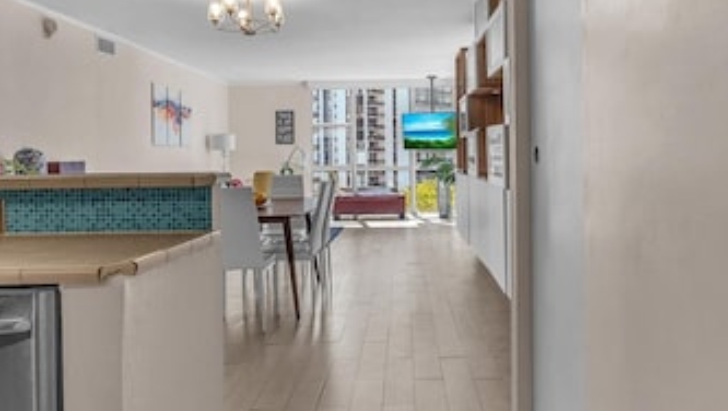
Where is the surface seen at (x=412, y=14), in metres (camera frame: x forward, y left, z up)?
(6.65, -0.48, 1.88)

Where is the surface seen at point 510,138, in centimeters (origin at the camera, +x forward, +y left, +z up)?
(239, -52, 24)

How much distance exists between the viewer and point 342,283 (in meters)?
6.15

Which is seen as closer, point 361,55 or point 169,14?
point 169,14

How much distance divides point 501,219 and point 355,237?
16.0 ft

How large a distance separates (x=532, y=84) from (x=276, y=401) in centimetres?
194

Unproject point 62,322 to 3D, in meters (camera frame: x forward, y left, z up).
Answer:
(1.67, 0.68, -0.26)

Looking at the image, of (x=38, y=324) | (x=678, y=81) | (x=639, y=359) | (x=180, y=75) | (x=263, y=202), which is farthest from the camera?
(x=180, y=75)

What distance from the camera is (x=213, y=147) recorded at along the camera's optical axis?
1196 cm

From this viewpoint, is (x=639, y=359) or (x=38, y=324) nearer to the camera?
(x=639, y=359)

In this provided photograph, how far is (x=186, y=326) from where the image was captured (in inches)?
85.6

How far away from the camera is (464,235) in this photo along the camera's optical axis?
25.9 feet

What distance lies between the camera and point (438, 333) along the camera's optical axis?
440 centimetres

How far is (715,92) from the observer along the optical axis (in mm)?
843

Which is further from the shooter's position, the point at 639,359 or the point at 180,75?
the point at 180,75

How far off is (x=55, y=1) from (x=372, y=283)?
3728 mm

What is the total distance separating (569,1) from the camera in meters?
1.74

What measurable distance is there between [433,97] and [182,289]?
10844mm

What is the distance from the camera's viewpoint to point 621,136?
1.22m

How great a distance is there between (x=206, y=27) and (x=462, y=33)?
2795mm

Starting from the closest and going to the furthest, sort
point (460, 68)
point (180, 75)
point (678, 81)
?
point (678, 81) → point (460, 68) → point (180, 75)

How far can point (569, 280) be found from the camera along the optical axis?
1.81 m

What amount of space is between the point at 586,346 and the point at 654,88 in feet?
2.24
